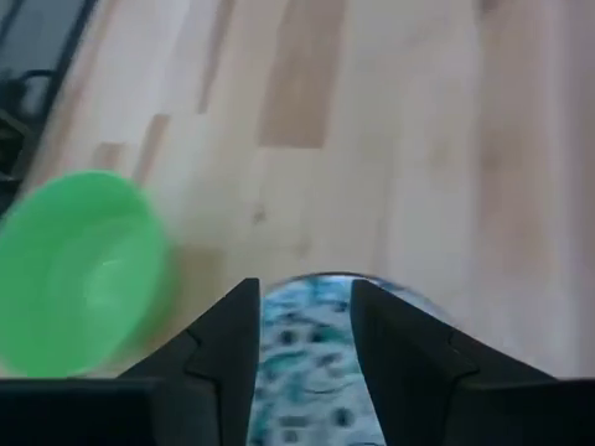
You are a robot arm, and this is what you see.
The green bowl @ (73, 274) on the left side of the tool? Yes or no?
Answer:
Yes.
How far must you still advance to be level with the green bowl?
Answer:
14.7 cm.
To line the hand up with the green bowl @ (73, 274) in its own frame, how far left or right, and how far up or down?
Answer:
14.1 cm left, then 7.0 cm down.
